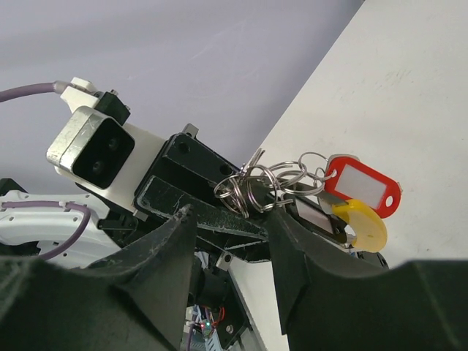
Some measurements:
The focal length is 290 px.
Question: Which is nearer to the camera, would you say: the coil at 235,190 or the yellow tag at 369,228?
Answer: The yellow tag.

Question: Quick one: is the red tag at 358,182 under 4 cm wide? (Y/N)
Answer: Y.

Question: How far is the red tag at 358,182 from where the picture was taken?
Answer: 14.1 cm.

